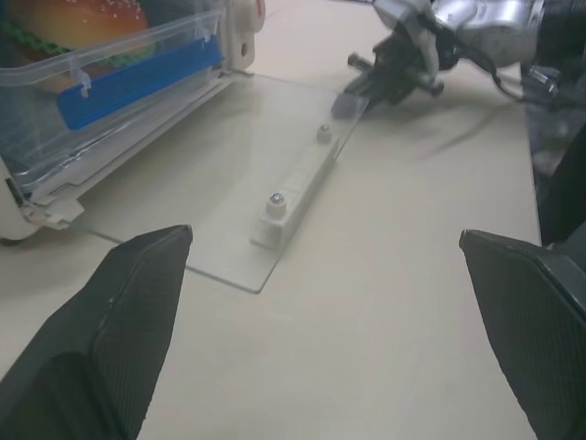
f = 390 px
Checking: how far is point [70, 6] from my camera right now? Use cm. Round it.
25
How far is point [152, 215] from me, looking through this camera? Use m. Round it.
0.26
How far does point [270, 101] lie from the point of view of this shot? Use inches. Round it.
15
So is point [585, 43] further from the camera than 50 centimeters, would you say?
no
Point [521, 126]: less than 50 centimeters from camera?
yes
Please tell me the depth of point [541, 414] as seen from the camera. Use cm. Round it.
7
